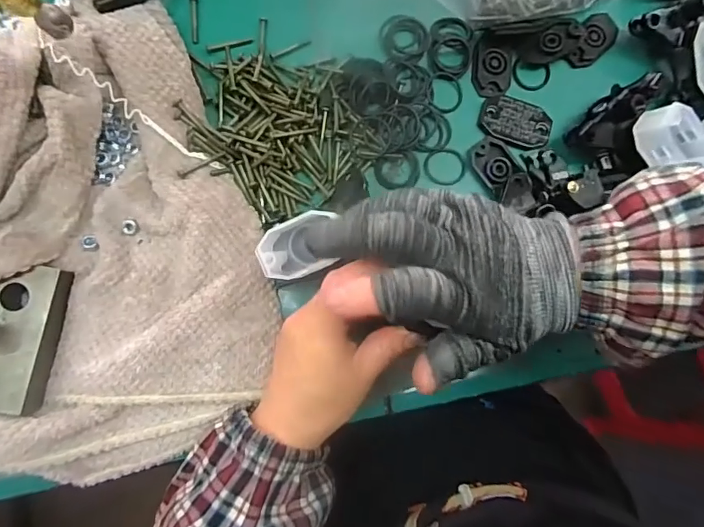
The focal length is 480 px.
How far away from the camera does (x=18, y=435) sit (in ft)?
0.958

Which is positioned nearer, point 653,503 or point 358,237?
point 358,237

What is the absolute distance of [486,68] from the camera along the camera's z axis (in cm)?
37.5

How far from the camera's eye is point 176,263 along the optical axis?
0.327 meters

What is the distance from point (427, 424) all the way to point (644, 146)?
0.385 meters

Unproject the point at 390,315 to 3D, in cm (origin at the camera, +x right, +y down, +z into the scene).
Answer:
(1.8, 2.4, 21.8)

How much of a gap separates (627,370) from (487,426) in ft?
1.924

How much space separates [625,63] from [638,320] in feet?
0.981

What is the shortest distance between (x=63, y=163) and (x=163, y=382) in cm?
15.4

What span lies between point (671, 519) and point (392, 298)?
3.400ft

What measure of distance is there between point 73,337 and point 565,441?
472mm

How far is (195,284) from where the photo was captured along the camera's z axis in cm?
32.5

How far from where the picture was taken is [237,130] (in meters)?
0.339

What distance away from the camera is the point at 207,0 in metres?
0.386

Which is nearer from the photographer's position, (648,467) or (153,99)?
(153,99)

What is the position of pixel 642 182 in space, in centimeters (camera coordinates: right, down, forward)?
(15.1, -4.2, 24.8)

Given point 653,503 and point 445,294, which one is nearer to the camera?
point 445,294

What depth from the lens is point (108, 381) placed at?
310 mm

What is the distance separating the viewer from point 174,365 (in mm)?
317

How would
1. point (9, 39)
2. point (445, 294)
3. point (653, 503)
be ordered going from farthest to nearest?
point (653, 503)
point (9, 39)
point (445, 294)

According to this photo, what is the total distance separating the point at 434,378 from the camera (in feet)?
0.773

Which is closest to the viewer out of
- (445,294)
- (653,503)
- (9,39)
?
(445,294)

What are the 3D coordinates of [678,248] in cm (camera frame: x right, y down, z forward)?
(15.3, -0.7, 22.4)
